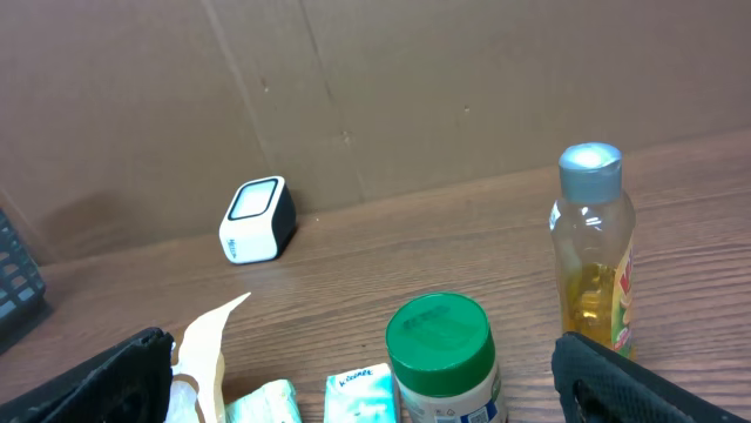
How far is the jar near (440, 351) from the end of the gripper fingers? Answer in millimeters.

140 mm.

